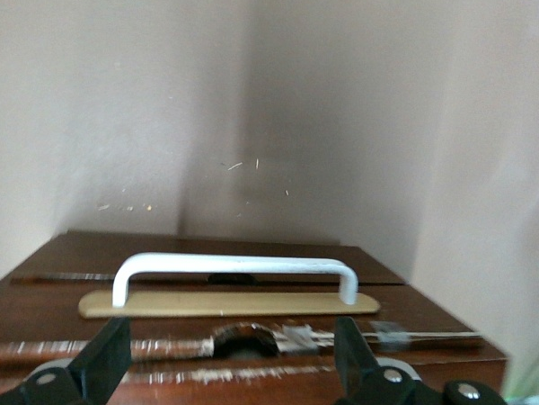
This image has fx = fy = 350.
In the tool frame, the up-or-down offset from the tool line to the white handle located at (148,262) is 1.5 cm up.
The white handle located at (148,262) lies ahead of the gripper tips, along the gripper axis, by 5.5 cm.
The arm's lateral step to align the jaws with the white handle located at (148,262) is 5.6 cm to the left.
